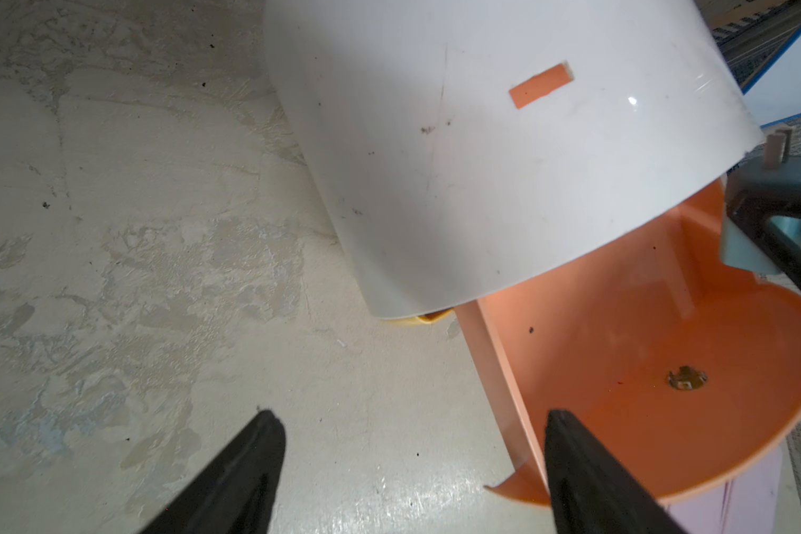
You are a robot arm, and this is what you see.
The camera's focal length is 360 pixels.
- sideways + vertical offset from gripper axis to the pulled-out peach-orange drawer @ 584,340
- Right by 9.1 centimeters, down by 5.1 centimeters.
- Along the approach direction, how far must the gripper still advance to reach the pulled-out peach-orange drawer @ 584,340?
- 8.4 centimeters.
